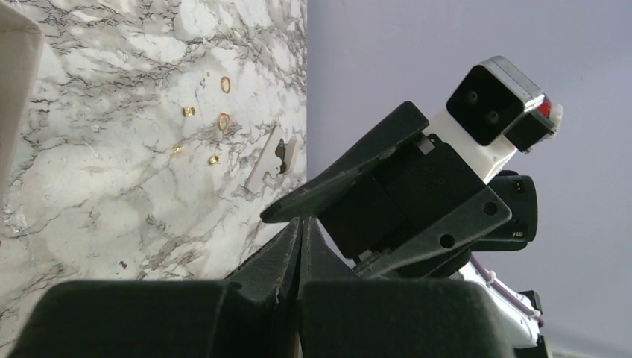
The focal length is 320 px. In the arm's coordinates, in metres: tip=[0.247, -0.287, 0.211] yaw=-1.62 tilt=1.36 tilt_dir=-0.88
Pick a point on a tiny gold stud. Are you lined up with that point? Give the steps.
Tiny gold stud: at (189, 111)
Where the gripper would land if lowered vertically: (5, 199)
Error right in the image: about 0.172 m
Error up in the image: about 0.066 m
Image right, in the arm's axes = (cos(yaw), sin(yaw)) = (cos(-1.62), sin(-1.62)) = (-0.049, -0.999)
Image up, in the arm's axes = (-sin(yaw), cos(yaw)) = (0.999, -0.049)
Move = error right * image right + error up * image up = 0.172 * (-0.049, -0.999) + 0.066 * (0.999, -0.049) = (0.058, -0.175) m
Target = tip + move = (0.247, -0.287) + (0.058, -0.175) = (0.305, -0.462) m
Length of the move = sqrt(0.058^2 + (-0.175)^2) = 0.184 m
Lined up (within 0.02 m)? 0.184 >= 0.02, so no
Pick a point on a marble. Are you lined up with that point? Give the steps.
Marble: at (124, 210)
Where the gripper would land if lowered vertically: (5, 199)
Error right in the image: about 0.085 m
Error up in the image: about -0.027 m
Image right, in the arm's axes = (cos(yaw), sin(yaw)) = (cos(-1.62), sin(-1.62)) = (-0.049, -0.999)
Image up, in the arm's axes = (-sin(yaw), cos(yaw)) = (0.999, -0.049)
Move = error right * image right + error up * image up = 0.085 * (-0.049, -0.999) + (-0.027) * (0.999, -0.049) = (-0.031, -0.084) m
Target = tip + move = (0.247, -0.287) + (-0.031, -0.084) = (0.216, -0.371) m
Length of the move = sqrt((-0.031)^2 + (-0.084)^2) = 0.090 m
Lined up (within 0.02 m)? 0.090 >= 0.02, so no
